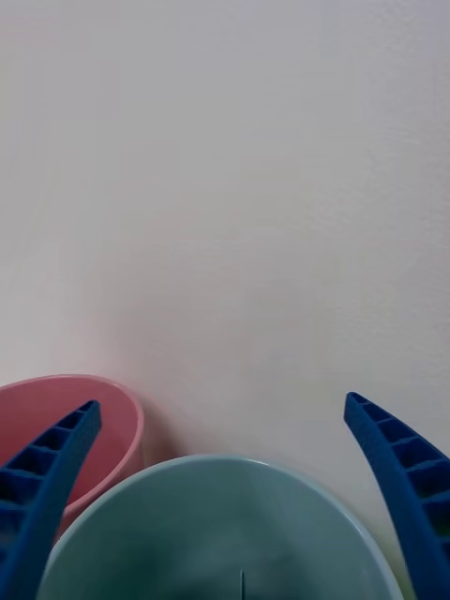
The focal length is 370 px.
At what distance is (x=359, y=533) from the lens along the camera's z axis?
192mm

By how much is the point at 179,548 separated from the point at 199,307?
6.42 inches

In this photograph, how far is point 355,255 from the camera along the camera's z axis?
6.98 inches

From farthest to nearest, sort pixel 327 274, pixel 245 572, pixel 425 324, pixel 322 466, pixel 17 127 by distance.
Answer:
pixel 17 127, pixel 245 572, pixel 322 466, pixel 327 274, pixel 425 324

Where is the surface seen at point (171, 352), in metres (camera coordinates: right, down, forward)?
(-0.038, 0.039, 0.284)

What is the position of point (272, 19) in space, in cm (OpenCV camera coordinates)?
(2.4, -13.2, 16.9)

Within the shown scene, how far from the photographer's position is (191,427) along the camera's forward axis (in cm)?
29.6

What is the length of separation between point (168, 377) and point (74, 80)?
9.11 inches

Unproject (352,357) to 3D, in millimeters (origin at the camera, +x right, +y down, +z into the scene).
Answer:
(69, 29, 194)

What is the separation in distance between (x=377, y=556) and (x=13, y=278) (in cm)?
42.2

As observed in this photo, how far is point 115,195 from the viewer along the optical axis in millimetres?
270

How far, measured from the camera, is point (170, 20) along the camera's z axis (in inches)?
7.94

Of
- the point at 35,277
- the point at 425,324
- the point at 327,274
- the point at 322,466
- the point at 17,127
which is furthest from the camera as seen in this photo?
the point at 35,277

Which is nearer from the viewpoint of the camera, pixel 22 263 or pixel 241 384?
pixel 241 384

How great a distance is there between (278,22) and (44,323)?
0.356 m

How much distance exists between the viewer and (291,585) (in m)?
0.236

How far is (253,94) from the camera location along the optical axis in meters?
0.185

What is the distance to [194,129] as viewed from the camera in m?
0.213

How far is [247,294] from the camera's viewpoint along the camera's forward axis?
0.734ft

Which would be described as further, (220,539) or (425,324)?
(220,539)

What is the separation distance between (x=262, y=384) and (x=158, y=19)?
224 millimetres

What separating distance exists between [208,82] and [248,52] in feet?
0.090

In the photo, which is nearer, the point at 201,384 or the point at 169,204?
the point at 169,204
